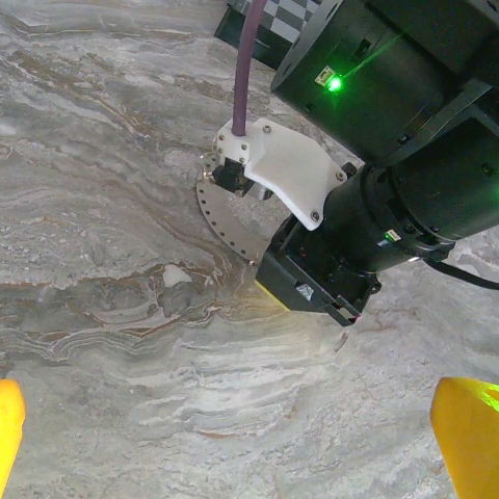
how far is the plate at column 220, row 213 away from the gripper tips 10.6 in.
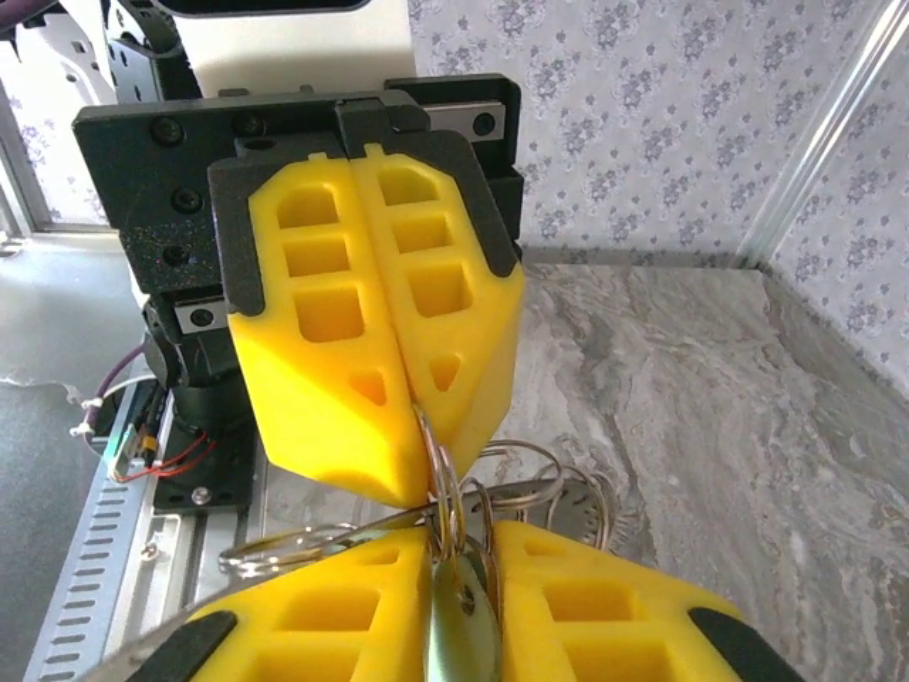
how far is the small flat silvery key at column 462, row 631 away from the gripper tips 0.5 in.
